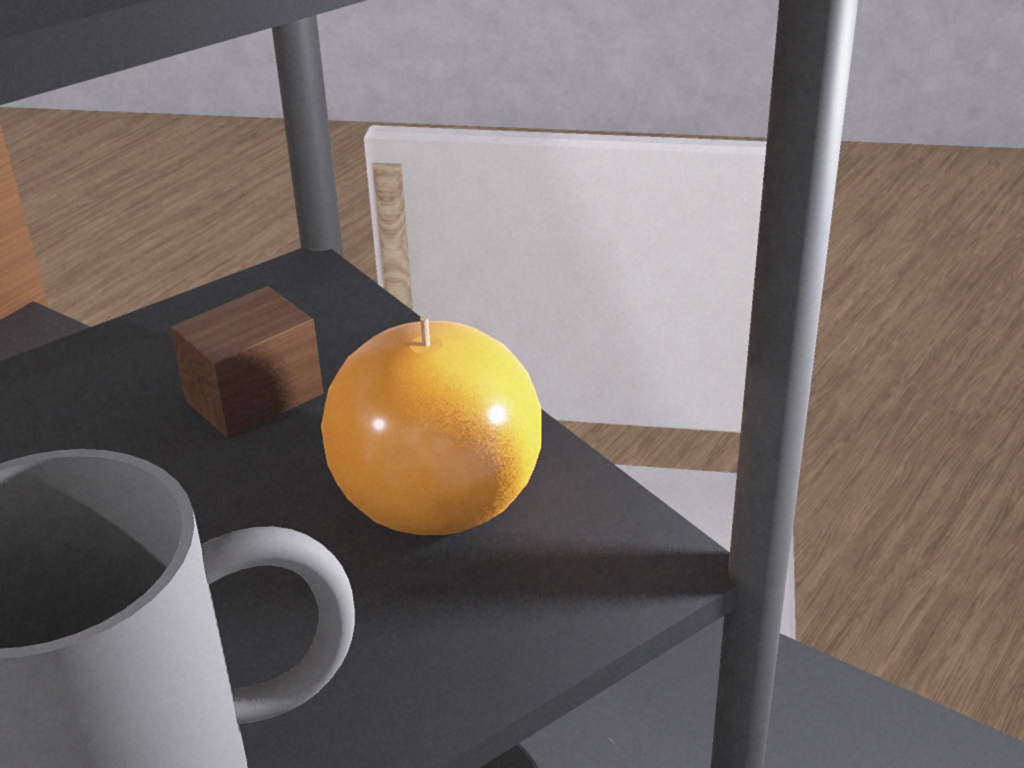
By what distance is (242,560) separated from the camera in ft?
1.165

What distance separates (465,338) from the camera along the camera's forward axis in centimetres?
45.8

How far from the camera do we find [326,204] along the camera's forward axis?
0.624 meters

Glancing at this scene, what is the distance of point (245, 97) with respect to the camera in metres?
3.283

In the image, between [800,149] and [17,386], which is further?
[17,386]

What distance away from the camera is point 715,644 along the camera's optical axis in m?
0.770

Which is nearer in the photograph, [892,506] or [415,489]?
[415,489]

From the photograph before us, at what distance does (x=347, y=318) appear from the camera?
59.1 cm

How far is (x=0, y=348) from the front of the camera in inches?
40.27

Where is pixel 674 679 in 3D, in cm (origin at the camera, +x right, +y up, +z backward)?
(8.7, -15.9, -75.0)

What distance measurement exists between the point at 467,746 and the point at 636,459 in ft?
6.074

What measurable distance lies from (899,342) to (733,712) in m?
2.101

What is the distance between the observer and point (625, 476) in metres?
0.503

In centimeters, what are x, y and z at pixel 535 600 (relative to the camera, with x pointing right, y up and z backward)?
(0.8, -7.0, -45.4)

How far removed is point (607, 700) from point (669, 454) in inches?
60.16

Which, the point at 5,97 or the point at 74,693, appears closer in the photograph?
the point at 5,97

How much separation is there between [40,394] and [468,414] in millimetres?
206
